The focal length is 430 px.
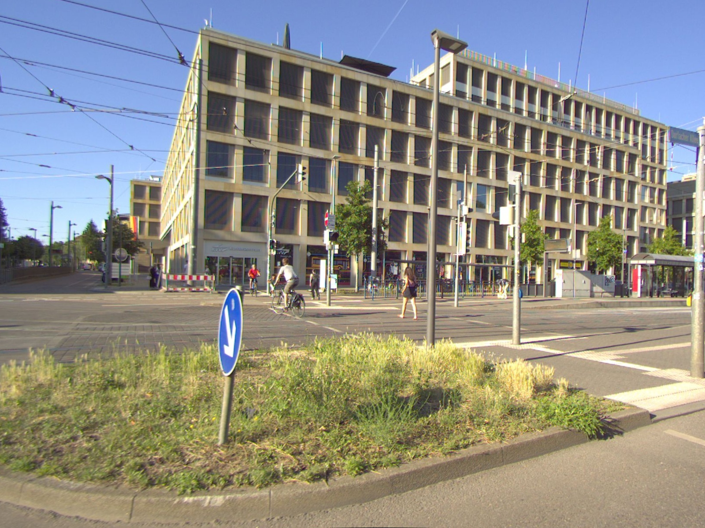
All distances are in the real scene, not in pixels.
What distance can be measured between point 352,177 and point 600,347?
3369 centimetres

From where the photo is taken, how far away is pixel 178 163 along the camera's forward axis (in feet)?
161

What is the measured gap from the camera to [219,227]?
35.2 m

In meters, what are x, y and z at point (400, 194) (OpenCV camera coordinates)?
(4.79, -6.55, 42.56)

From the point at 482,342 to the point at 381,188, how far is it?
111 ft

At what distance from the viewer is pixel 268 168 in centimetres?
3671

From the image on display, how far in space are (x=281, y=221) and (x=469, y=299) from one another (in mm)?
20819

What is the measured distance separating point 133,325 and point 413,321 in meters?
7.47

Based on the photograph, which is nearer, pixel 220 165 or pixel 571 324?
pixel 571 324

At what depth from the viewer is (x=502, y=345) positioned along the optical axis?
8.48m

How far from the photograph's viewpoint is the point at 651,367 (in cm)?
632

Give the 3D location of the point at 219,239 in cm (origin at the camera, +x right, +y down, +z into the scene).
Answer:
(-1049, -187, 3526)

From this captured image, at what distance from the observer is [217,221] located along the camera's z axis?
35138 millimetres

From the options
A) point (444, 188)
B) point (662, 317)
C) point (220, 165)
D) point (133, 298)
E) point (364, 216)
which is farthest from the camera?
point (444, 188)

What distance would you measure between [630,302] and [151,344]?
76.9 feet

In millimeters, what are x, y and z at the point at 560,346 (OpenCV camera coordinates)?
(4196, 1604, 8483)

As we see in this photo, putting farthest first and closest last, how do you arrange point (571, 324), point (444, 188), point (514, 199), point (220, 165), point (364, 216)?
point (444, 188), point (220, 165), point (364, 216), point (571, 324), point (514, 199)

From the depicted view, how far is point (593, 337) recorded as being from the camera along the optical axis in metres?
9.69

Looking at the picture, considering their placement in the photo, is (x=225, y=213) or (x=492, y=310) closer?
(x=492, y=310)

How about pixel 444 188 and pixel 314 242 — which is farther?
pixel 444 188

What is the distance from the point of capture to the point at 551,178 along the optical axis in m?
51.8

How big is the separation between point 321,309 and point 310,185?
23854mm

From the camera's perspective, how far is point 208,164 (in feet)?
115
